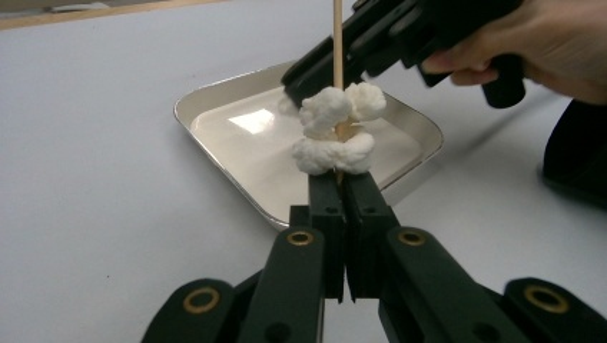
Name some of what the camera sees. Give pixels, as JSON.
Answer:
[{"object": "popcorn skewer", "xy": [337, 43]}]

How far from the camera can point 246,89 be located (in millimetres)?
255

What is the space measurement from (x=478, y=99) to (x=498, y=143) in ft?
0.234

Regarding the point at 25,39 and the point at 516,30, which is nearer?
the point at 516,30

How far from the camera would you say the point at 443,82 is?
31.9 cm

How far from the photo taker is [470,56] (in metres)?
0.165

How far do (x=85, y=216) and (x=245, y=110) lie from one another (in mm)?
129

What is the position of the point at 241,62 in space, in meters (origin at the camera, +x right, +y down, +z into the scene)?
(-0.062, -0.109, 0.309)

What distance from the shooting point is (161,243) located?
15.8 centimetres

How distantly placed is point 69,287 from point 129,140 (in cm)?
10.4

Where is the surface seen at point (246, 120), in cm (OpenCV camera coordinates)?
(-4.3, -3.9, 23.5)

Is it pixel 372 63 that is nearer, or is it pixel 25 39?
pixel 372 63

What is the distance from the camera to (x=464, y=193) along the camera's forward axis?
0.205 meters

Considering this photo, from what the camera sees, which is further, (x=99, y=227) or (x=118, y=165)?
(x=118, y=165)

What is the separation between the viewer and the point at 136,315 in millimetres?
133

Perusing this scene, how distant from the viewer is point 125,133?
21.6 centimetres

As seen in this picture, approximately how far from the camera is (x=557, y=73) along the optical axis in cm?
17.0

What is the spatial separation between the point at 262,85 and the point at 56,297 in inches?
7.75
